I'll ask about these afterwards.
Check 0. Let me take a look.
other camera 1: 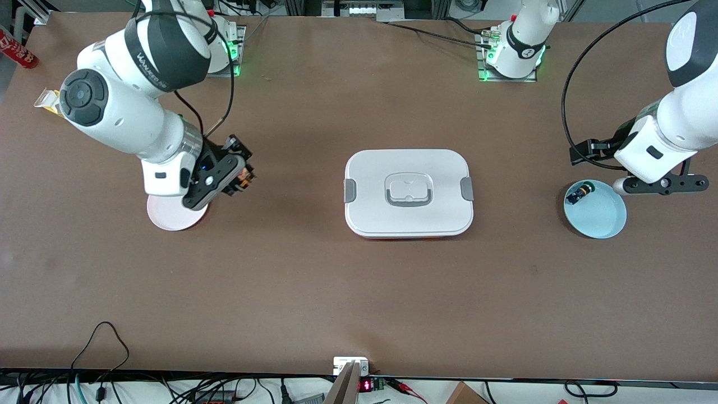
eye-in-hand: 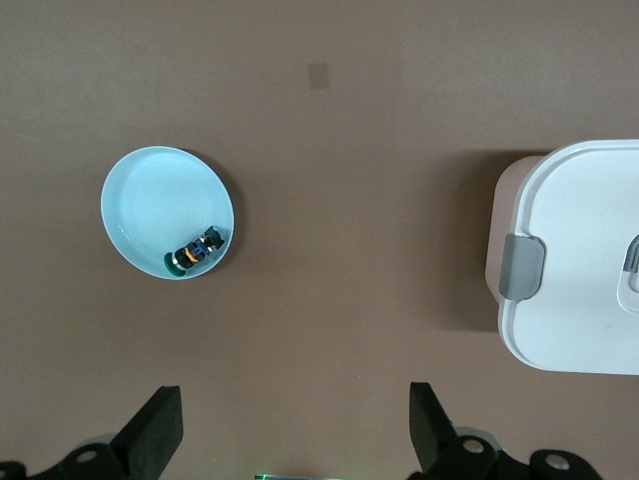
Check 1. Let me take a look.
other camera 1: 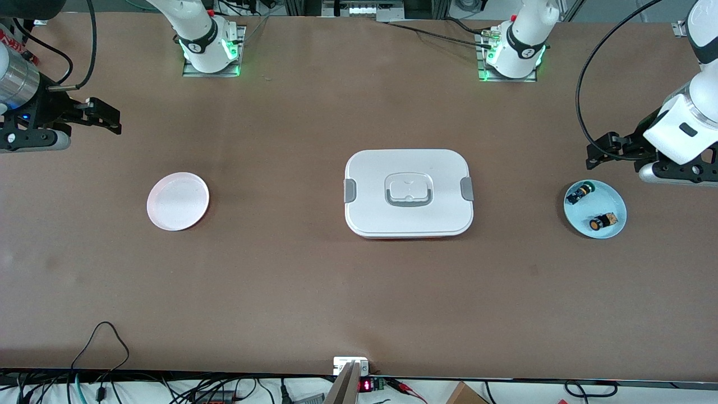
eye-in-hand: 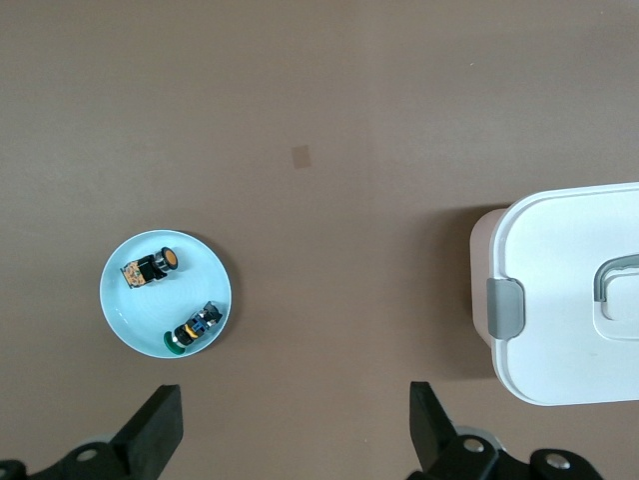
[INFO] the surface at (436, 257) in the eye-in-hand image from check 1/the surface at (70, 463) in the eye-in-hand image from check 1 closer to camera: the surface at (70, 463) in the eye-in-hand image from check 1
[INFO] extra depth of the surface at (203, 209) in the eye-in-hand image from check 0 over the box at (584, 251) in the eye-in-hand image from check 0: 16.8 cm
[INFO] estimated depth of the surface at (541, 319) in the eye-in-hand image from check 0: 39.1 cm
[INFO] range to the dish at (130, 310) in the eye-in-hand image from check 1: 56.4 cm
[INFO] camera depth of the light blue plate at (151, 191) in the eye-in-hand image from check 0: 53.4 cm
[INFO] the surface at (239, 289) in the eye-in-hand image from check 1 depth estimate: 56.2 cm
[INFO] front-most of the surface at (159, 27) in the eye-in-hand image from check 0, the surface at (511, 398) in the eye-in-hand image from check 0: the surface at (159, 27) in the eye-in-hand image from check 0
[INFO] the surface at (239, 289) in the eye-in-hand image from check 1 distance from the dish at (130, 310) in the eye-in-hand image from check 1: 16.4 cm
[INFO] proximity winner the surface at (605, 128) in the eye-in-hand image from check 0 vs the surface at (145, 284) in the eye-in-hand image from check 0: the surface at (605, 128) in the eye-in-hand image from check 0
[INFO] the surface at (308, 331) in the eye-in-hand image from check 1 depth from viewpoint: 56.9 cm
